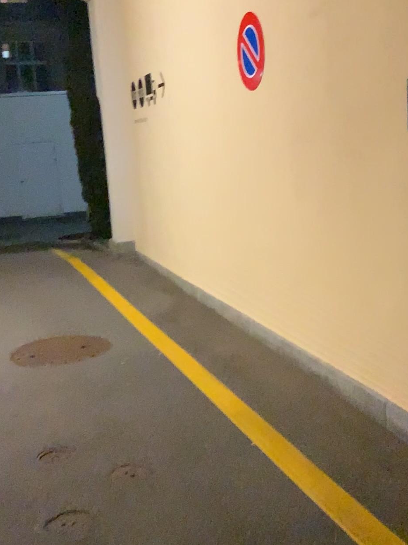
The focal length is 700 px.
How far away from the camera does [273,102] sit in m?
4.51

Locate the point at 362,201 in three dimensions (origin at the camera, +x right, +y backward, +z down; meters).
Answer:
(0.80, -3.60, -0.36)

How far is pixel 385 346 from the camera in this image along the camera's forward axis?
3.57 m

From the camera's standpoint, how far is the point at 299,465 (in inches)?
125

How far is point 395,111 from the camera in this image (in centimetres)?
320

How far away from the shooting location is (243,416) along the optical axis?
3.77 metres

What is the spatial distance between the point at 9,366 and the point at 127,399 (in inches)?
46.8

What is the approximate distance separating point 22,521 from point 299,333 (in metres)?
2.29

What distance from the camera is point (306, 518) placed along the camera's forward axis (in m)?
2.75

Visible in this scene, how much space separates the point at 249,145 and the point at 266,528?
298 cm

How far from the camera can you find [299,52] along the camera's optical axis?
403 centimetres

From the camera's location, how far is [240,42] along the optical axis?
4878 millimetres

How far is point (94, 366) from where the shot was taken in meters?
4.72

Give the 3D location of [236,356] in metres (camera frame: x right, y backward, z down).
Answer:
(0.22, -4.74, 0.57)

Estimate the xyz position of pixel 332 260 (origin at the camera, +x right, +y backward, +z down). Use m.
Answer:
(0.73, -4.01, -0.07)
